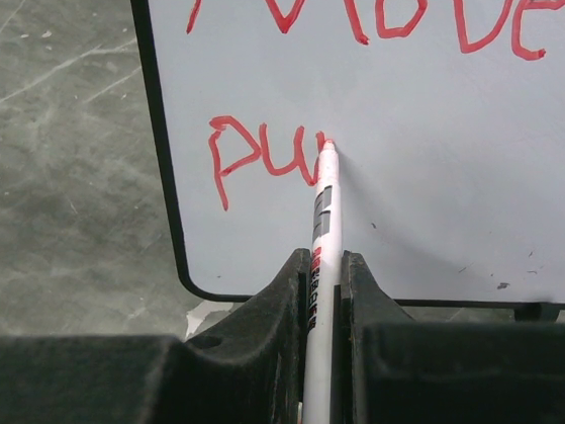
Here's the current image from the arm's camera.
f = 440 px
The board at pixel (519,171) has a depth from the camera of 19.4 cm.
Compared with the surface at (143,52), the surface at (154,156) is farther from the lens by 12.7 cm.
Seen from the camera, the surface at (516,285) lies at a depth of 24.1 cm.
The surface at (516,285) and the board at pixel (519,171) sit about 8.3 cm from each other.
